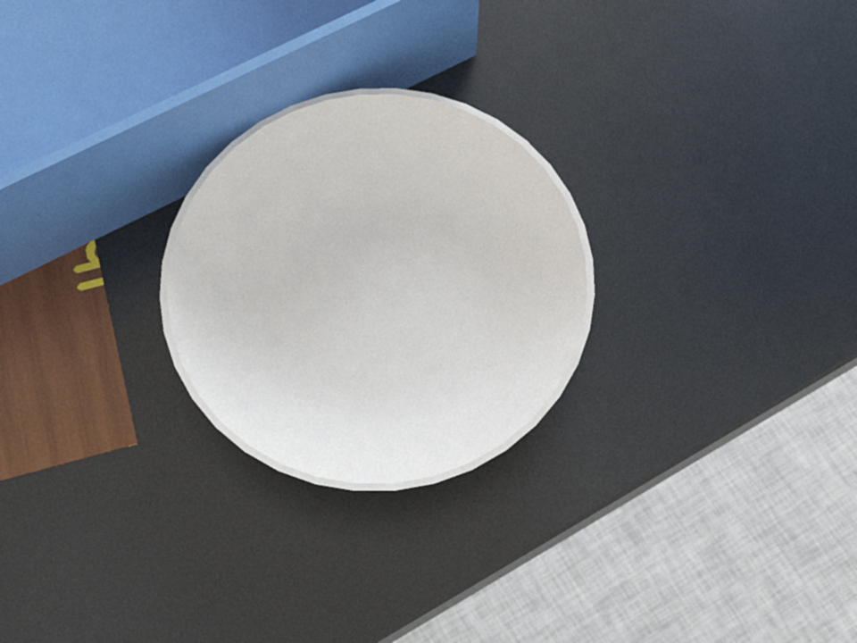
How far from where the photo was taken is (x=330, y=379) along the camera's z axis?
1.948 feet

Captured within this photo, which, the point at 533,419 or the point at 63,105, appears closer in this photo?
the point at 533,419

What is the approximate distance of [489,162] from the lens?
2.003 ft

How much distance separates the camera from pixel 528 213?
0.604 metres

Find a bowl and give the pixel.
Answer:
[377,289]

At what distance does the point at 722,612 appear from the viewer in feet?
4.756

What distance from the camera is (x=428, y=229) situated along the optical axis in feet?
2.031

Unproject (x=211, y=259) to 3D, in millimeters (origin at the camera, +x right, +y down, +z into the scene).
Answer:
(-97, -28, 598)

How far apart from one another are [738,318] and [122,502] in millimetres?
284

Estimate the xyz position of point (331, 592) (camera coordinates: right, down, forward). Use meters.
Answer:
(-0.041, 0.114, 0.565)

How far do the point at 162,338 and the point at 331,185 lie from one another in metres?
0.104

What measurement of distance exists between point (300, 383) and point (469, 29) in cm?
18.4

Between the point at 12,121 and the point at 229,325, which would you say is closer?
the point at 229,325

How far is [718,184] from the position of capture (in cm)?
63.0

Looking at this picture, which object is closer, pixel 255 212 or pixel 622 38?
pixel 255 212

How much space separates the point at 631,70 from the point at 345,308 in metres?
0.184

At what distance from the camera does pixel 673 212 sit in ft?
2.052

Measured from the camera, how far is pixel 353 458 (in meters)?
0.566
